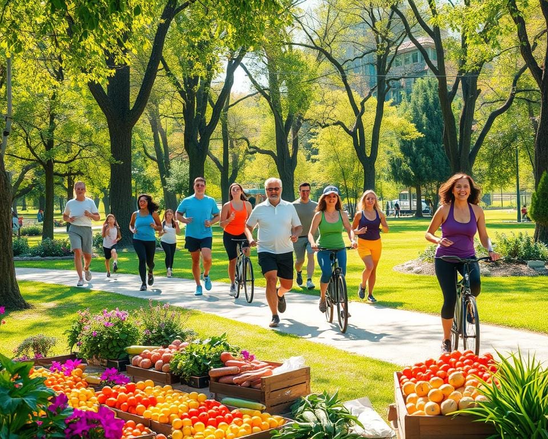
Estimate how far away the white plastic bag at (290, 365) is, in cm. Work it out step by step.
Opposite edges: (272, 371), (305, 362)
Real size ≈ 31.8 cm
Size in the image = sqrt((305 - 272)^2 + (371 - 362)^2) = 34 px
Focal length ≈ 660 px
Distance from the camera = focal length * real size / size in the image = 660 * 31.8 / 34 = 617.3 cm
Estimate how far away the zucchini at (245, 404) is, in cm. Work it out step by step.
Opposite edges: (220, 401), (265, 407)
Real size ≈ 38.5 cm
Size in the image = sqrt((265 - 220)^2 + (407 - 401)^2) = 45 px
Distance from the camera = focal length * real size / size in the image = 660 * 38.5 / 45 = 564.7 cm
